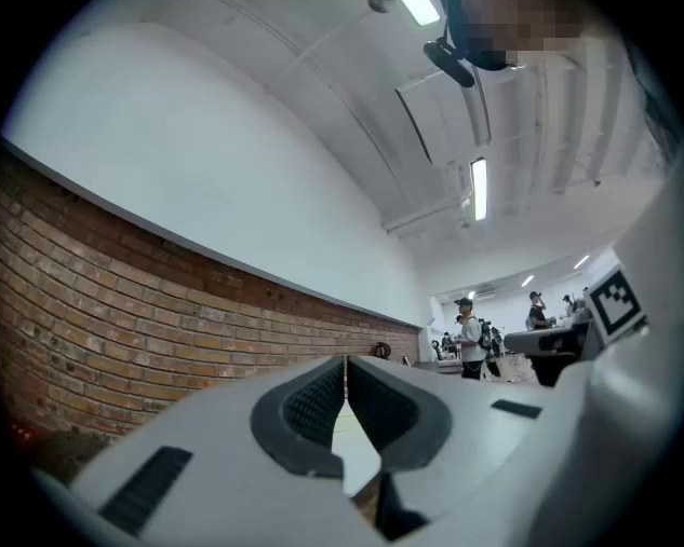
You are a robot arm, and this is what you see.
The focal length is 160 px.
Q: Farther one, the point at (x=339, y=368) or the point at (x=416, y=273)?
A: The point at (x=416, y=273).
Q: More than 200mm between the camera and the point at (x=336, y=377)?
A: No.
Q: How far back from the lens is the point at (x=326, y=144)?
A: 1582mm.
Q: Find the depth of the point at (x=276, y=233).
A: 819mm.
